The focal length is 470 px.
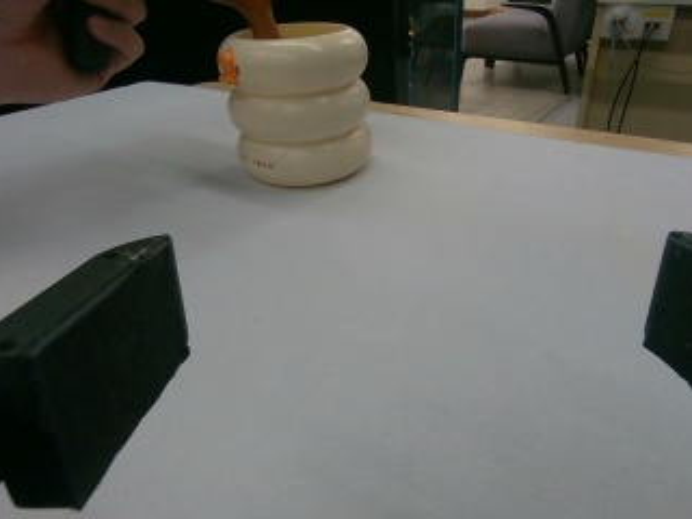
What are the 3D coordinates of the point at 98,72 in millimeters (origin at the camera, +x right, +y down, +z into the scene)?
(-164, -125, 324)

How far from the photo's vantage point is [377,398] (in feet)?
0.589

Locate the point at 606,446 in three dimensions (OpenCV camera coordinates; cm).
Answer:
(8.8, 6.3, 15.1)

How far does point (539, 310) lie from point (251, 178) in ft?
0.803

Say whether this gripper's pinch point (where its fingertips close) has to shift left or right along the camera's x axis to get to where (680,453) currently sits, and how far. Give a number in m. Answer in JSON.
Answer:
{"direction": "right", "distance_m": 0.093}

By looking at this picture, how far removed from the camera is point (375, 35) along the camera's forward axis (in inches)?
59.06

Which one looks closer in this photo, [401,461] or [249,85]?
[401,461]

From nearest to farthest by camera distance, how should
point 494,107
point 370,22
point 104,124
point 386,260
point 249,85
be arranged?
1. point 386,260
2. point 249,85
3. point 104,124
4. point 370,22
5. point 494,107

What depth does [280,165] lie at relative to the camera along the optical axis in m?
0.333

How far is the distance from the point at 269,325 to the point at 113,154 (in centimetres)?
30.5

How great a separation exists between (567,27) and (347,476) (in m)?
3.574

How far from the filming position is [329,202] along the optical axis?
32.7 centimetres

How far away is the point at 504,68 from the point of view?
3.861 meters

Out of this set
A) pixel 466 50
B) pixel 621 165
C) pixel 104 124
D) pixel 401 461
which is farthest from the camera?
pixel 466 50

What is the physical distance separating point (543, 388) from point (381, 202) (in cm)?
17.9

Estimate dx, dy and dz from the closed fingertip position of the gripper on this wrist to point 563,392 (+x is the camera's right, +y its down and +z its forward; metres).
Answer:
(0.065, 0.044, 0.061)

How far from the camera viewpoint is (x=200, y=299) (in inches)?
9.63

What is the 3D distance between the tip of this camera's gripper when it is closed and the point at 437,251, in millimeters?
156

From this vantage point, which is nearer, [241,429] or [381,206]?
[241,429]

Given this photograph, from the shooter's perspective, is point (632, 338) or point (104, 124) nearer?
point (632, 338)

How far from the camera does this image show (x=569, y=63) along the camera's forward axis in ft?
11.297

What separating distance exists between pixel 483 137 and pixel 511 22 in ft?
10.326

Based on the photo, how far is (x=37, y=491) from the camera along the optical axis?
65 millimetres

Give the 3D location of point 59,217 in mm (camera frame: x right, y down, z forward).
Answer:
(-196, -29, 337)

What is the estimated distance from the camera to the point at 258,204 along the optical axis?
333 mm

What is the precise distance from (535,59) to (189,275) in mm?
3424

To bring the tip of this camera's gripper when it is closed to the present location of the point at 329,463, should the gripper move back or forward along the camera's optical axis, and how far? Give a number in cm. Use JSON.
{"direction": "forward", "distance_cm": 4.8}
